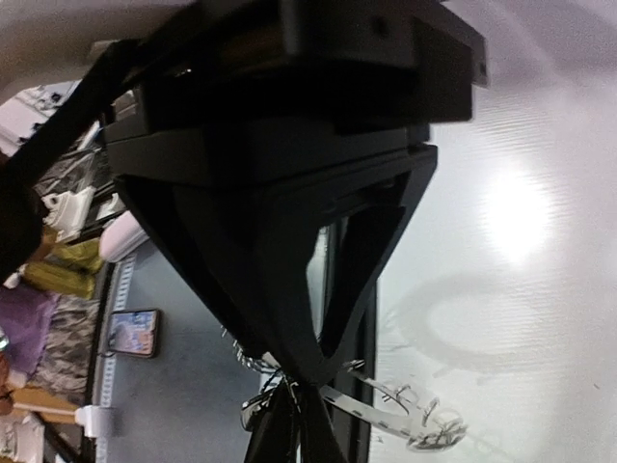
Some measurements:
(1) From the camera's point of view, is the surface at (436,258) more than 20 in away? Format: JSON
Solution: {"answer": false}
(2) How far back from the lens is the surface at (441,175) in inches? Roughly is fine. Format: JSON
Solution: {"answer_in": 13}
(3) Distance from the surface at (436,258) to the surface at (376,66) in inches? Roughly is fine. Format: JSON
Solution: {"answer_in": 11}
